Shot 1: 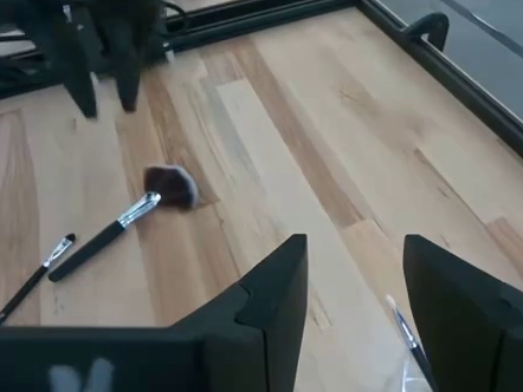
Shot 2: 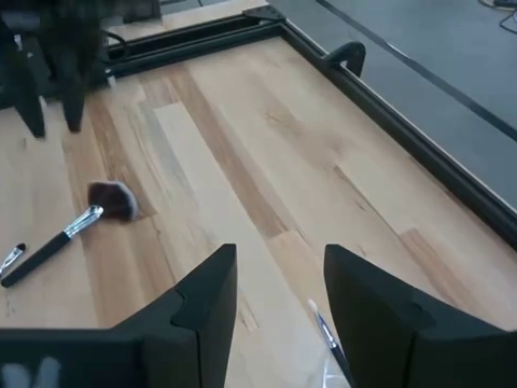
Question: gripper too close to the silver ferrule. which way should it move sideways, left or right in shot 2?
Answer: right

